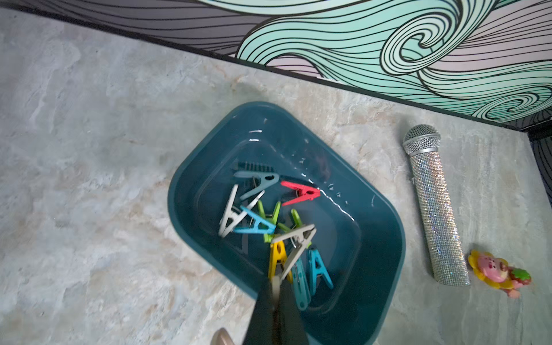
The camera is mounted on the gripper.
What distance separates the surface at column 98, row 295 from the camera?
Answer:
The camera is 18.9 cm from the surface at column 98, row 295.
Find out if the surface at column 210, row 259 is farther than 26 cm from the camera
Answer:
no
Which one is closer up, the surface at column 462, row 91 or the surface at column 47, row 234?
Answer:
The surface at column 47, row 234, I think.
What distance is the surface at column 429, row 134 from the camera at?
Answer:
Roughly 30.0 cm from the viewpoint.
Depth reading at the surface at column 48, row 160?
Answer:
Close to 20.4 cm.
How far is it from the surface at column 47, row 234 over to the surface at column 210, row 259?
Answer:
~17.1 cm
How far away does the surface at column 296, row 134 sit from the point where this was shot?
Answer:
The camera is 23.3 cm from the surface at column 296, row 134.
